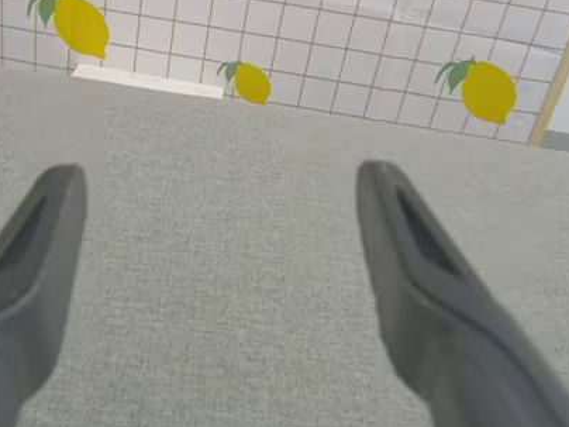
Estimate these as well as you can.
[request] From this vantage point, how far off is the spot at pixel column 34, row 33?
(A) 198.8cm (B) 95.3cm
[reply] (B) 95.3cm
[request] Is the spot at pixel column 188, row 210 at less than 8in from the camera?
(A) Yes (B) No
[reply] (B) No
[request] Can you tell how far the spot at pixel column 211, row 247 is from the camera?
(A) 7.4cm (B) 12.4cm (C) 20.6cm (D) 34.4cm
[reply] (D) 34.4cm
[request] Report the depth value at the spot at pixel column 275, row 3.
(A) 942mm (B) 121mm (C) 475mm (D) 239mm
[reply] (A) 942mm
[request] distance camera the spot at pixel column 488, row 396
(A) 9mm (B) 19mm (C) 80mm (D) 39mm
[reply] (C) 80mm
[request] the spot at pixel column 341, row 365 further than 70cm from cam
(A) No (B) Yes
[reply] (A) No
